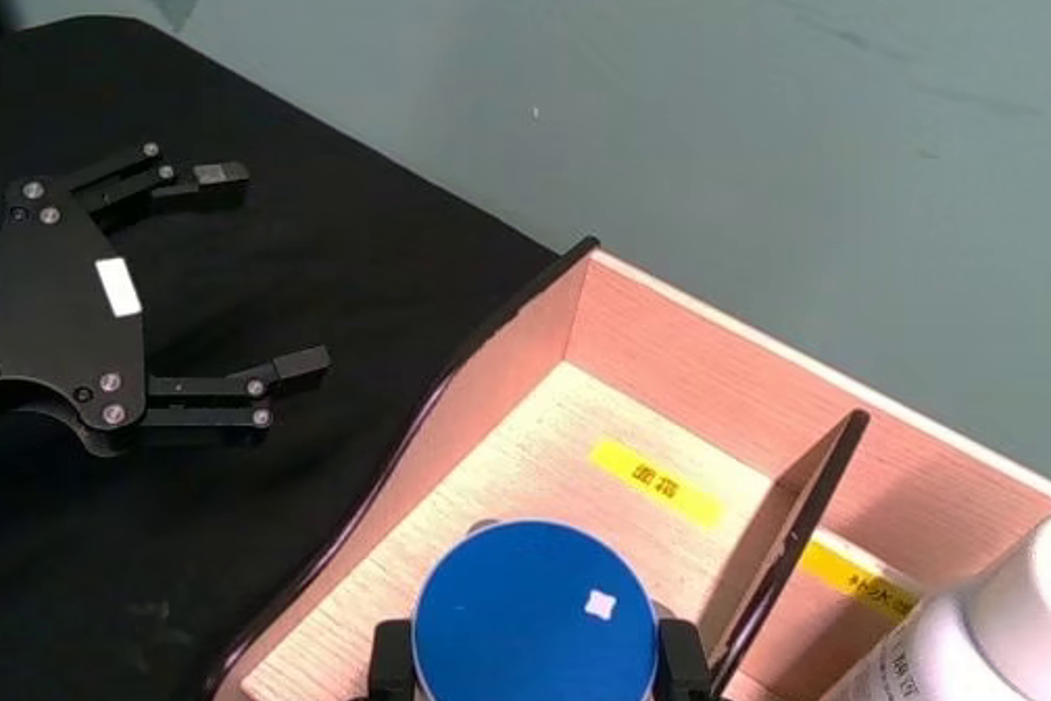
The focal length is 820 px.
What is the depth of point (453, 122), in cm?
52.4
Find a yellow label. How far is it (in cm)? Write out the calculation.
Position in the image: (649, 476)
Endpoints: (594, 447), (720, 516)
Apparent size = √((720 − 594)² + (516 − 447)²) = 144 px
Physical size ≈ 5.0 cm
Distance from the camera = focal length × physical size ÷ apparent size = 820 × 5.0 ÷ 144 = 28.5 cm
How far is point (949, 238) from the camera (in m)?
0.376
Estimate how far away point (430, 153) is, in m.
0.553
